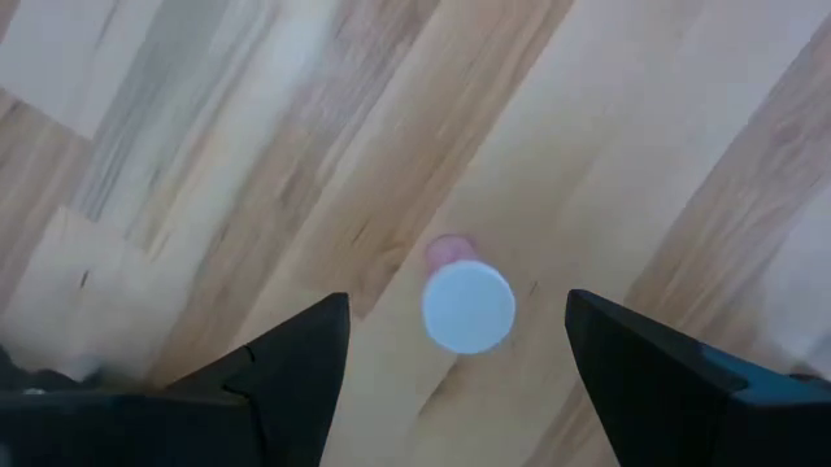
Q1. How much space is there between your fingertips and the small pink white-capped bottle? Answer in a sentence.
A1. The fingertips are 1.1 cm from the small pink white-capped bottle.

